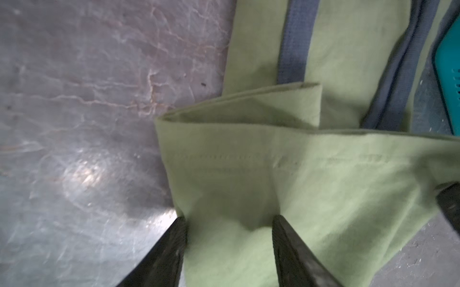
Input: how do i move the hand so it points straight at the navy strap @ (302, 9), left/right and up/down
Measure in millimeters.
Output: 39 millimeters right; 107 millimeters up
Input: How far does the camera sit from the navy strap @ (302, 9)? Measure in millimeters.
Output: approximately 85 millimeters
Input: How deep is the green cloth @ (266, 151) relative to the fingertips, in the gripper's pointing direction? Measure in millimeters.
Output: approximately 14 millimeters
